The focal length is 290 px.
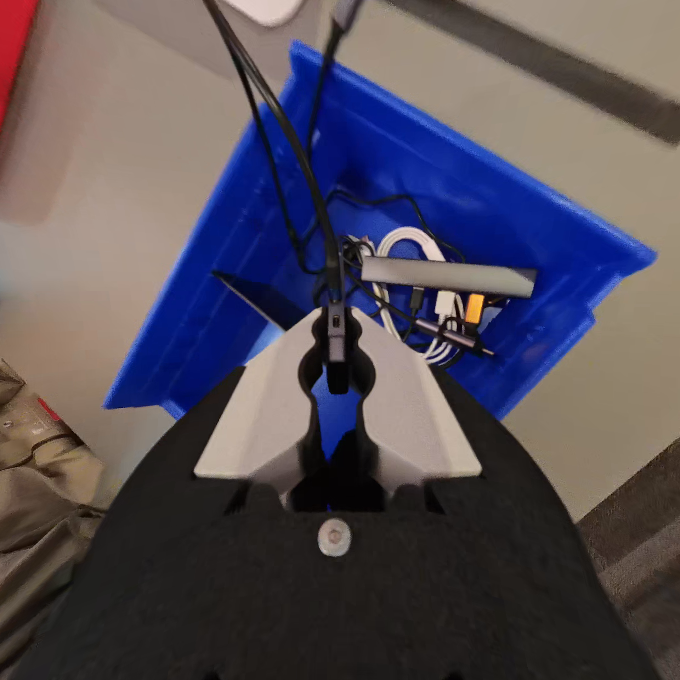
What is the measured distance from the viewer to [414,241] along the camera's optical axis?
0.803 ft

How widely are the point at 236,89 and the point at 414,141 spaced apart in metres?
0.23

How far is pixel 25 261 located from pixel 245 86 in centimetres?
43.1

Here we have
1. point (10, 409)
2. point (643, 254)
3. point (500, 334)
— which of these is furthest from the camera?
point (10, 409)

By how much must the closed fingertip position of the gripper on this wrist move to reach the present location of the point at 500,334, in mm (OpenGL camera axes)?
(114, -11, -50)

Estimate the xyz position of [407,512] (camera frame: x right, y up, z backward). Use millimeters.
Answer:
(13, -34, -56)

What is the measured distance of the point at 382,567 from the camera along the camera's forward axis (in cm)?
4.6

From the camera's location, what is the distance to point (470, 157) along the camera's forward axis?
14.3cm

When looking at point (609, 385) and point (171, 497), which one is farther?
point (609, 385)

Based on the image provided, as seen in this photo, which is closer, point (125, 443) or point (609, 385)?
point (609, 385)

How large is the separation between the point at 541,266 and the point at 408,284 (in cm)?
8.5

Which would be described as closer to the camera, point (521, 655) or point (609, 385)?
point (521, 655)

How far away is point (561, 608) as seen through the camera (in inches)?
1.65

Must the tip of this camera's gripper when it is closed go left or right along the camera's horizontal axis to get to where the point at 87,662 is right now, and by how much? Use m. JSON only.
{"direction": "left", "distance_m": 0.032}

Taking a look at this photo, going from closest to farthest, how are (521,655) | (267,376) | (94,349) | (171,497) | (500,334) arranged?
(521,655), (171,497), (267,376), (500,334), (94,349)

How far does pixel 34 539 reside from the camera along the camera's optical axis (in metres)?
0.39

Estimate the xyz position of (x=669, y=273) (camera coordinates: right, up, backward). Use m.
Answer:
(0.232, 0.047, -0.201)

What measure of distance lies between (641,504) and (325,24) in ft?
4.07

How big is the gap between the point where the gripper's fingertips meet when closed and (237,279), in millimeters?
125

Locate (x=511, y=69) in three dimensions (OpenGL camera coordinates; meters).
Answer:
(0.130, 0.205, -0.217)

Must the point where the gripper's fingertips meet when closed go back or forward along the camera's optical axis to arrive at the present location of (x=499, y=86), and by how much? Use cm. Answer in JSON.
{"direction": "forward", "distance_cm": 6.8}

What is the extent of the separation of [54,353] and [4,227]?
185mm

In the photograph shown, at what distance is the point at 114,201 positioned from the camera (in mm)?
330

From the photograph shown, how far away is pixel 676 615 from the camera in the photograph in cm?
78.9

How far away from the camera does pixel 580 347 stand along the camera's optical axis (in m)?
0.22

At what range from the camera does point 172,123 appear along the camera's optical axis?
30.1 cm

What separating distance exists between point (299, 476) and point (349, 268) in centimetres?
20.7
